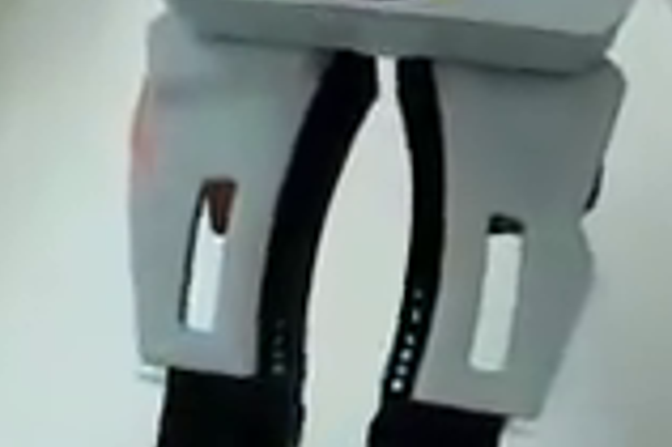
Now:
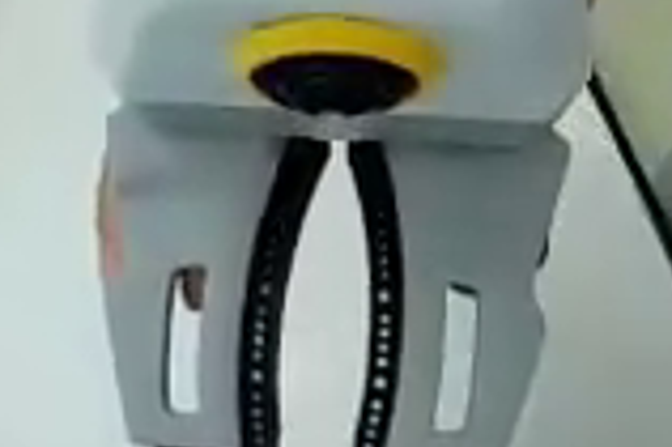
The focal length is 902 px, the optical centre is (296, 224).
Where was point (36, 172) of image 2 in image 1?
hidden
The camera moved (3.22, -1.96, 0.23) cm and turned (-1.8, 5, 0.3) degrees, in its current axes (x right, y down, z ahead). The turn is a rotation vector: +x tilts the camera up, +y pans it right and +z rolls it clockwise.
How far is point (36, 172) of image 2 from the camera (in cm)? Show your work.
Match in image 1: hidden, so can't triangulate
Depth ≈ 47.4 cm
